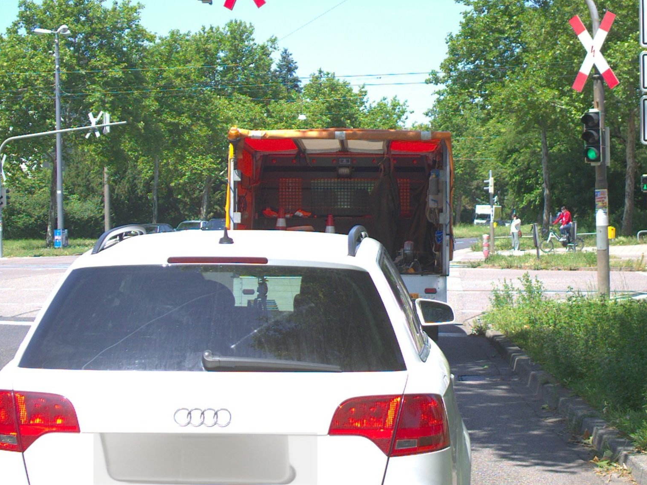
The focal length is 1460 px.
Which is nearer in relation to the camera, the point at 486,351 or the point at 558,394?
the point at 558,394

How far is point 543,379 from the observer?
12870mm

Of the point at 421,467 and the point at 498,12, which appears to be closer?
the point at 421,467

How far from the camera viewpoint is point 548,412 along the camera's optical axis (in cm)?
1149

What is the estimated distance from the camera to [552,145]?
7765 centimetres

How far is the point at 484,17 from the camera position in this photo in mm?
68301

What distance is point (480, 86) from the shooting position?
68.7 m

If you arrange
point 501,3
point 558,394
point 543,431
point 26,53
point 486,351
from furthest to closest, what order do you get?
1. point 26,53
2. point 501,3
3. point 486,351
4. point 558,394
5. point 543,431

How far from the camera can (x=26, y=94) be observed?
73193 millimetres

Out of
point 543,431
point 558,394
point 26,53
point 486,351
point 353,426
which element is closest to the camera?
point 353,426

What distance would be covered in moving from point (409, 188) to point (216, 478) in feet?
39.7

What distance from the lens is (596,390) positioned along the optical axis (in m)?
11.1

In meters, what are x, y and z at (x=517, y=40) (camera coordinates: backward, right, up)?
(-73.13, 9.72, 10.07)

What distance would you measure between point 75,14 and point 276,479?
2895 inches

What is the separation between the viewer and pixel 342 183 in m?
17.3

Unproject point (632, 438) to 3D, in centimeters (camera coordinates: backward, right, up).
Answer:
(-918, 194, -122)

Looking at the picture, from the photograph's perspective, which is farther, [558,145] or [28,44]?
[28,44]

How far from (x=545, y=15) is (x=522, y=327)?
46.3 m

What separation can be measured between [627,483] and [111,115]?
70191 millimetres

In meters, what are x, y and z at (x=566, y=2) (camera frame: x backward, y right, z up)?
(-69.75, 11.65, 11.41)

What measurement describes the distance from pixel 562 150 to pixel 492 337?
60407 mm

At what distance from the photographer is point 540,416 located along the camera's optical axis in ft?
36.3

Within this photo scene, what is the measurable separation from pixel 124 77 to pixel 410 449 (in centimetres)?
7241
